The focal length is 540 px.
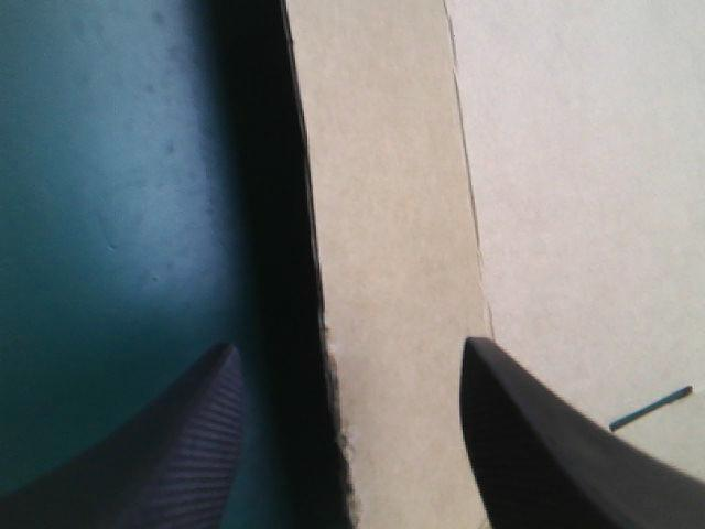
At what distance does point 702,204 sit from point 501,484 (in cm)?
23.8

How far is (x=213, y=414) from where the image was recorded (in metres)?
0.095

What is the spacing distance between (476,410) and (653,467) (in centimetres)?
3.9

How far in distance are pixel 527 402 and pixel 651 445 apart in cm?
20.2

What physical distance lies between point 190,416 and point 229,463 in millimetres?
26

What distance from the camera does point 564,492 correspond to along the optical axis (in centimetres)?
6.8

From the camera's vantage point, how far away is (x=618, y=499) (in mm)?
63

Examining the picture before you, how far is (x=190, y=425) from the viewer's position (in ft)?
0.277

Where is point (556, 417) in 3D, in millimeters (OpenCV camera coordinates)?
(32, 28, 84)

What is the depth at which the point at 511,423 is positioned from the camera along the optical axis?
0.292 ft

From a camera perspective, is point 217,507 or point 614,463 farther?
point 217,507

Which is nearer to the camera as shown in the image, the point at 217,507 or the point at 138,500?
the point at 138,500

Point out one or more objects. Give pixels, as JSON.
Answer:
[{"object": "box", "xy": [397, 220]}]

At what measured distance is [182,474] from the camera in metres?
0.080

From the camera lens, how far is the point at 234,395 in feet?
0.354

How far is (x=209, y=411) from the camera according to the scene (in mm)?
93

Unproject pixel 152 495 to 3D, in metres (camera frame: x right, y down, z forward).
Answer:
(-0.024, 0.032, 0.068)
